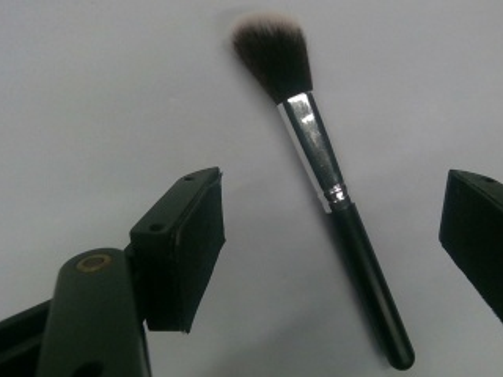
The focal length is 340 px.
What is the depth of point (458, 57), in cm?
15.2
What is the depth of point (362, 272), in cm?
13.6
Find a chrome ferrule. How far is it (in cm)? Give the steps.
Location: (299, 113)
Endpoints: (293, 96), (340, 207)
Apparent span = sqrt((340 - 293)^2 + (207 - 96)^2) = 121 px
Actual span: about 4.6 cm
Distance from the camera = focal length * actual span / apparent span = 340 * 4.6 / 121 = 12.9 cm
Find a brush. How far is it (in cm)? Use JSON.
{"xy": [268, 36], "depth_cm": 12.2}
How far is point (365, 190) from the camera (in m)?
0.145
